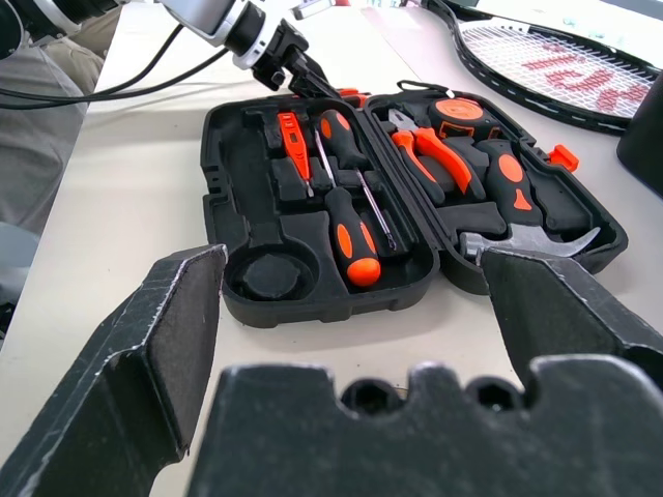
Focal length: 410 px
depth offset the surface at column 462, row 163 relative to the surface at column 20, row 339 (centimetres) = 11.1
spatial distance the surface at column 623, row 142 to the surface at column 26, row 411 (centimetres) = 53.7
camera-to-surface at column 506, row 128 distance (centimetres) = 39.1
the surface at column 623, row 142 range from camera (centimetres) = 41.7
